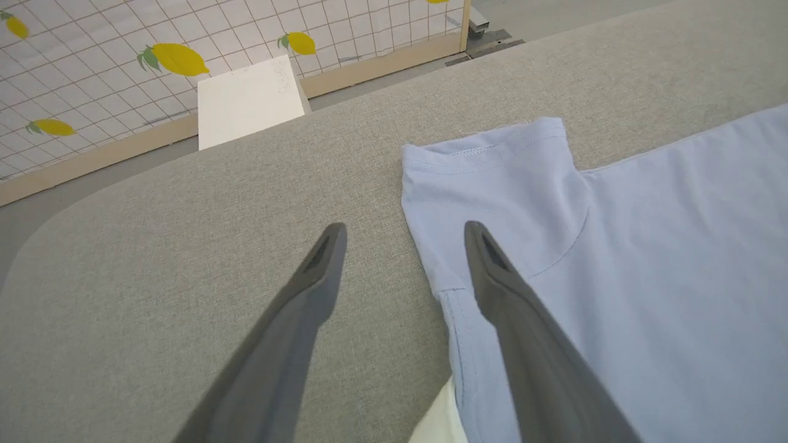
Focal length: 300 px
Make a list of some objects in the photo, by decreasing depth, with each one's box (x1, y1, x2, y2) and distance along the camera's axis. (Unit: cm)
- lemon print grid cloth: [0, 0, 465, 179], 57.0 cm
- light blue shirt: [402, 105, 788, 443], 19.0 cm

